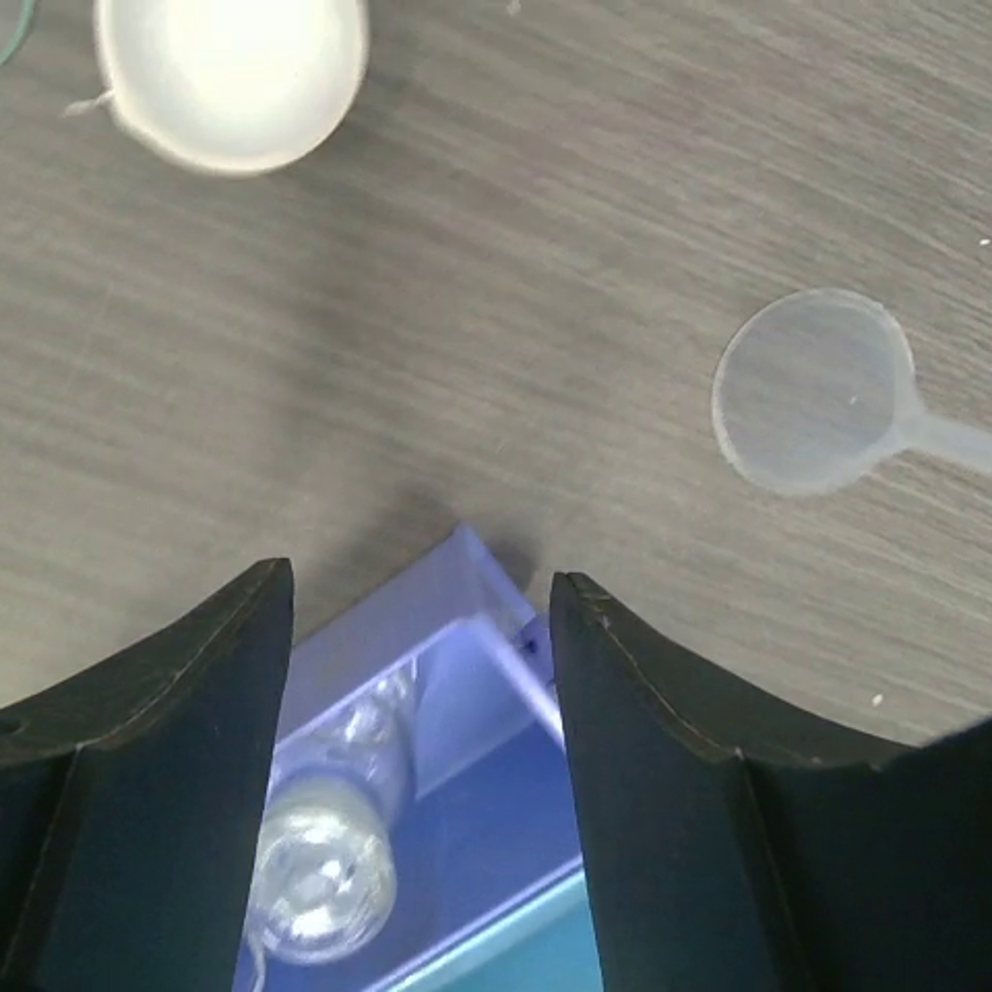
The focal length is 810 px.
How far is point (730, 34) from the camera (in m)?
0.22
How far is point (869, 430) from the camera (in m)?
0.25
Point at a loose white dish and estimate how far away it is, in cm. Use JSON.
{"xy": [232, 73], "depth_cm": 20.7}
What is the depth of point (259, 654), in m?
0.12
